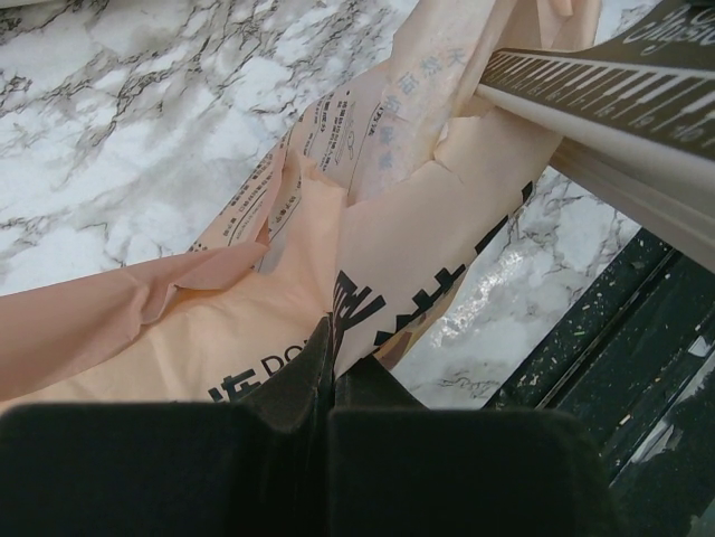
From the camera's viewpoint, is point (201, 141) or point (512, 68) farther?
point (201, 141)

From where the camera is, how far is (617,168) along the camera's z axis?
8.4 centimetres

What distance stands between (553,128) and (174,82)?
27.8 cm

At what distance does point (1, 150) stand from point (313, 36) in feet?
0.693

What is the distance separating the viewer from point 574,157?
0.097m

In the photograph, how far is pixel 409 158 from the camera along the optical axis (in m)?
0.109

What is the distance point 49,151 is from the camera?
10.62 inches

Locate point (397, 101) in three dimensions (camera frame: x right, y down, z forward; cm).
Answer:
(1.0, -4.5, 11.3)

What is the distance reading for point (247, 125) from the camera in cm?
28.8

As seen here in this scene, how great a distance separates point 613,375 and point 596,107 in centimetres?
28.6

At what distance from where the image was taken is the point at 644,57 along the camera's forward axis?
7.3 centimetres

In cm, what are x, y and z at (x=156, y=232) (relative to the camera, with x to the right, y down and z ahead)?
(-12.7, -2.6, 27.2)

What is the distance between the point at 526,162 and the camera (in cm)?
9.8

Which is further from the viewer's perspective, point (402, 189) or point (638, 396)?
point (638, 396)

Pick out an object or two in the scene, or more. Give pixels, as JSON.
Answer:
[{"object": "bag", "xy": [223, 324]}]

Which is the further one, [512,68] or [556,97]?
[512,68]

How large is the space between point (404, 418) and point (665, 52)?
76 mm

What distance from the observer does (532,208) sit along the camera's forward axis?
0.308 meters
